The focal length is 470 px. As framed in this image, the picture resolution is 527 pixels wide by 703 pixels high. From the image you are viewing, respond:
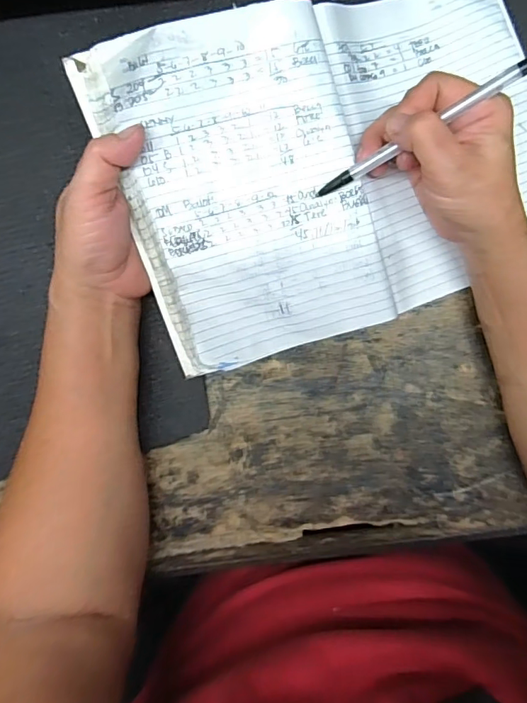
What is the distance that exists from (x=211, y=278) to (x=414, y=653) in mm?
231

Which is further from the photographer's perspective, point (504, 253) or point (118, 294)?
point (118, 294)

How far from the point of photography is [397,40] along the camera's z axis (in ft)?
0.914

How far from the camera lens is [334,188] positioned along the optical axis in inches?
10.62

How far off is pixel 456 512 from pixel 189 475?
0.184m

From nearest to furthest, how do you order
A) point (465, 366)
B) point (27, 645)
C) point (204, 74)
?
point (204, 74), point (27, 645), point (465, 366)

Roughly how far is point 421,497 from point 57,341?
0.840ft

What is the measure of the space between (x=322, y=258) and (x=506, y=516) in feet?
0.715

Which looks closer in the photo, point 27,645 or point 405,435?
point 27,645

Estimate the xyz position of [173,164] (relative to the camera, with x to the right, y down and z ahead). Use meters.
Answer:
(-0.051, -0.109, 0.259)

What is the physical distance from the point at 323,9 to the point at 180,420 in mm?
277

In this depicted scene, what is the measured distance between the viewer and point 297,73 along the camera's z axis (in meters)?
0.246

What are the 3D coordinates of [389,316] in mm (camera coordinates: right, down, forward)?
(83, -25, 301)

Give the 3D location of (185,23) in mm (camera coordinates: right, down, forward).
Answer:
(-40, -172, 224)

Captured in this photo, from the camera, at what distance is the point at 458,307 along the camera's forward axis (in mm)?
313

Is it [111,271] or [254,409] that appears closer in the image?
[111,271]

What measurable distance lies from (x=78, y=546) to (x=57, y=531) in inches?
0.57

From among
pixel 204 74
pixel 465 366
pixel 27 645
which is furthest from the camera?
pixel 465 366

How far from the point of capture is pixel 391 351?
12.57 inches

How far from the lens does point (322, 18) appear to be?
25.1 cm

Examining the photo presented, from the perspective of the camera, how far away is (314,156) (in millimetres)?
267

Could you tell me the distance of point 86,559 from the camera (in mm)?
287

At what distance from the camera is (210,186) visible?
0.266 metres
